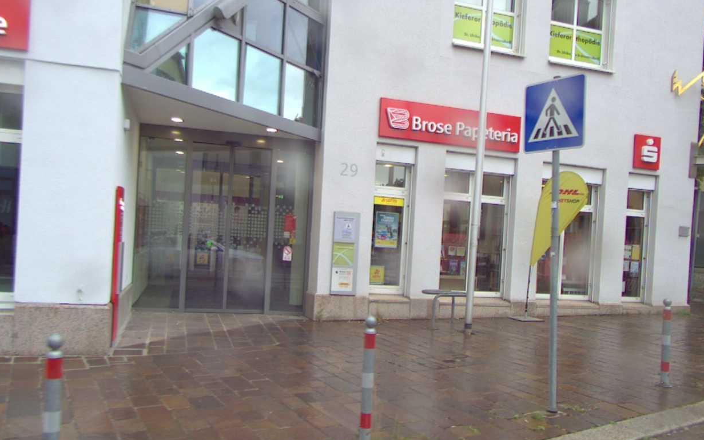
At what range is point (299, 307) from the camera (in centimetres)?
1013

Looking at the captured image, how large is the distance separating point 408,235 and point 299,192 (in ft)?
7.71

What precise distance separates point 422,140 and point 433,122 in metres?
0.37

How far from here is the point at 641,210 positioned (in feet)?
41.2

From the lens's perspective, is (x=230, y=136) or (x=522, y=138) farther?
(x=230, y=136)

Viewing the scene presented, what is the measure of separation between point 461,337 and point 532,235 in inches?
113

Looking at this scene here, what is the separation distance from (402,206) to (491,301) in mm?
2469

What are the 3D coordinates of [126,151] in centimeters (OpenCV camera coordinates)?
(-338, -100, 825)

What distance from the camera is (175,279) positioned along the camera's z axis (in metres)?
9.47

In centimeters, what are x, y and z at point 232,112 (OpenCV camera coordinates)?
(-189, -162, 883)

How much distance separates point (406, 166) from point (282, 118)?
262cm

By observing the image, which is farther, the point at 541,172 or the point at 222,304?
the point at 541,172

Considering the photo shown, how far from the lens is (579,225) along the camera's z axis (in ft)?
47.9

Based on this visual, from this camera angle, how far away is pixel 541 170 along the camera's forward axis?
11.4m

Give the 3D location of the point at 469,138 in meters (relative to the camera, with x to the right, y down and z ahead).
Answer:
(2.16, -1.45, 10.67)

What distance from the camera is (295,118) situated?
9.34m

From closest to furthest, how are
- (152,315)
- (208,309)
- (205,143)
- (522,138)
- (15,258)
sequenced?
(522,138) < (15,258) < (152,315) < (208,309) < (205,143)

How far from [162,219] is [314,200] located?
2624mm

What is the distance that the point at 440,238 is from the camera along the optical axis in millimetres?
11500

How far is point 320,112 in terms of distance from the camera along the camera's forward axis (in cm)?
978

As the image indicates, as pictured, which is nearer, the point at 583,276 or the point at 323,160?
the point at 323,160

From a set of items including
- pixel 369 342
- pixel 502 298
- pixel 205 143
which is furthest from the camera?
pixel 205 143

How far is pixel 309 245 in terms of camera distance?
9.86 meters
